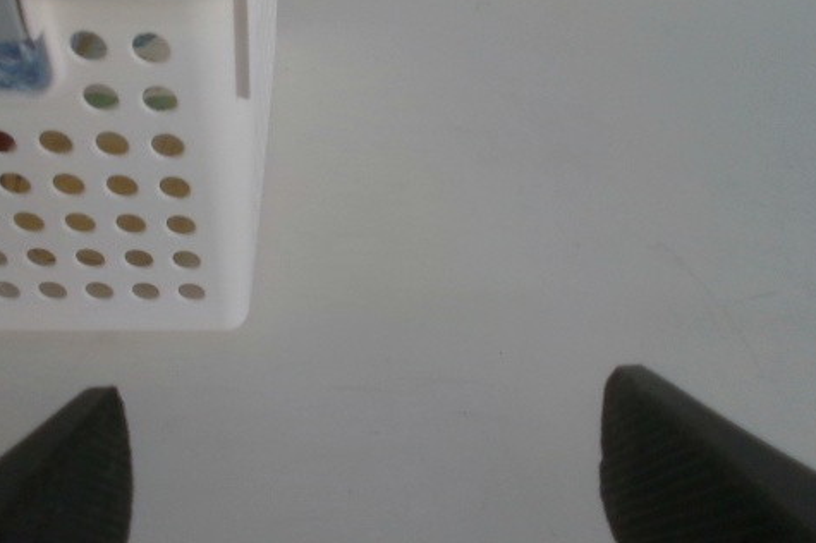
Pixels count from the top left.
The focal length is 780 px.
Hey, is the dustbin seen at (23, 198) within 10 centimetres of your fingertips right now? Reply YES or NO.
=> NO
